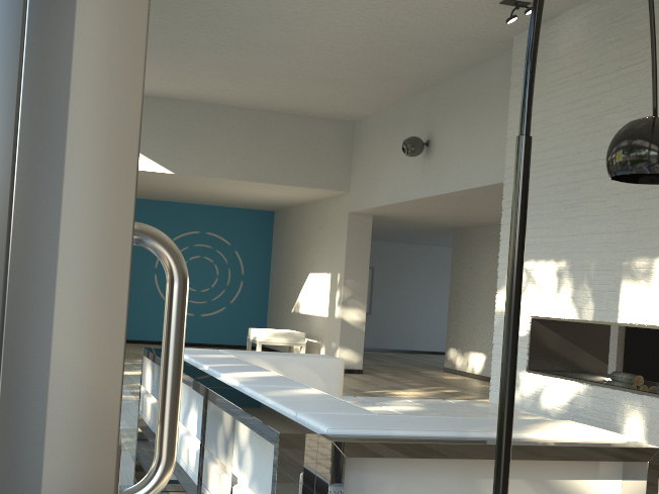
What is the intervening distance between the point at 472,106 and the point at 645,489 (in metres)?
6.36

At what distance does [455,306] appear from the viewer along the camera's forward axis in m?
12.2

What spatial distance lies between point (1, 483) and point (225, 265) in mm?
13328

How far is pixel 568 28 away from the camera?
643 centimetres

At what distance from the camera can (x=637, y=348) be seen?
8999mm

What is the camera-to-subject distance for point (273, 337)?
36.4ft

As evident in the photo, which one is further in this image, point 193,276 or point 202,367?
point 193,276

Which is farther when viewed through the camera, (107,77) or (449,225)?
(449,225)

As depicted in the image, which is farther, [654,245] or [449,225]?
[449,225]

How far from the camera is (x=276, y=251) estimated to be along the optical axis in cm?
1388

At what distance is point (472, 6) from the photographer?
21.3 feet

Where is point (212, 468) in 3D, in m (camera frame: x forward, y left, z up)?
(2.50, 0.33, -0.63)

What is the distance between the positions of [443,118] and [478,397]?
2828 millimetres

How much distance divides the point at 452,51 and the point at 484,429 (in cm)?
605

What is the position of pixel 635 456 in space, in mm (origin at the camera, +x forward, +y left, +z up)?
(1977, -669, -459)

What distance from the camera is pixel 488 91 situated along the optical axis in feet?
25.6

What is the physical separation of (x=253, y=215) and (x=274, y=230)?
0.41 meters

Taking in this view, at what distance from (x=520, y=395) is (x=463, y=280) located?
5.54 m

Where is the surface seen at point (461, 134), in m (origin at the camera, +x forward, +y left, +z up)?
(8.22, -1.19, 1.01)

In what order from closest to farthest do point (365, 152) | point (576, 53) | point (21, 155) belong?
point (21, 155), point (576, 53), point (365, 152)

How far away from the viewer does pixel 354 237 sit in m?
10.9

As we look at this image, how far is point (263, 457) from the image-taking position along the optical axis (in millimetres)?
2219

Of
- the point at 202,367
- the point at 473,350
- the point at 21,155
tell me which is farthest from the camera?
the point at 473,350
